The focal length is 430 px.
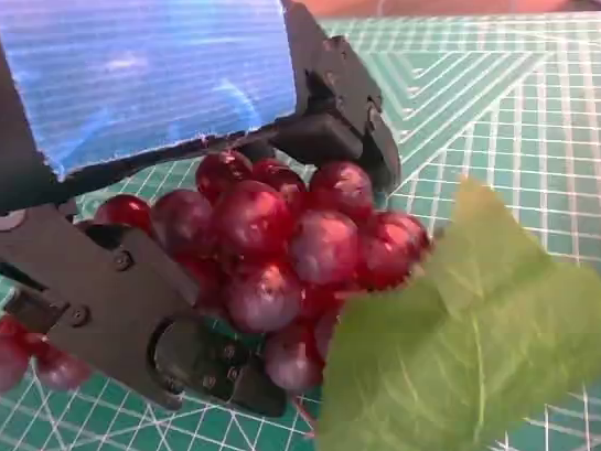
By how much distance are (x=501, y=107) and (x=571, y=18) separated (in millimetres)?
87

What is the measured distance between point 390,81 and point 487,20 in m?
0.075

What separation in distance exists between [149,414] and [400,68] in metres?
0.196

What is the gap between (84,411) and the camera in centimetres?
13.7

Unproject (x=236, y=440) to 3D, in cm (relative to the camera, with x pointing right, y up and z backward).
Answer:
(-1.8, -6.2, -12.3)

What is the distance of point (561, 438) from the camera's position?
0.109m

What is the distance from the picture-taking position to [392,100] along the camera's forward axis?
211 millimetres

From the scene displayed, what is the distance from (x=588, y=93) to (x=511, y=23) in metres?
0.071

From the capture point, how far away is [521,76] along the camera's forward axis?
0.677 feet

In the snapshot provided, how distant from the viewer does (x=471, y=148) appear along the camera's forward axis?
18.2 cm

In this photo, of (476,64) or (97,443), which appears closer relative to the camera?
(97,443)

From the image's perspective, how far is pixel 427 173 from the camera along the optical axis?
0.177 metres

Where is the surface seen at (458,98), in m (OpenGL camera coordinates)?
(0.074, 0.060, -0.204)

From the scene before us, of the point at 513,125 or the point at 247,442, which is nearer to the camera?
the point at 247,442

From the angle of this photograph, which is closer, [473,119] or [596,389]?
[596,389]

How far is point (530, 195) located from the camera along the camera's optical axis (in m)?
0.160

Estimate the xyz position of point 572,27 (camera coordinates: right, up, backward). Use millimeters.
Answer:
(142, 103, -226)

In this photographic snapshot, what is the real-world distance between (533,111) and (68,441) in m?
0.217

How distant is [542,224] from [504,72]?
0.096 m

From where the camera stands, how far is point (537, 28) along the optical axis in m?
0.231

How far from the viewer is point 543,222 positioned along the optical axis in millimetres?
152
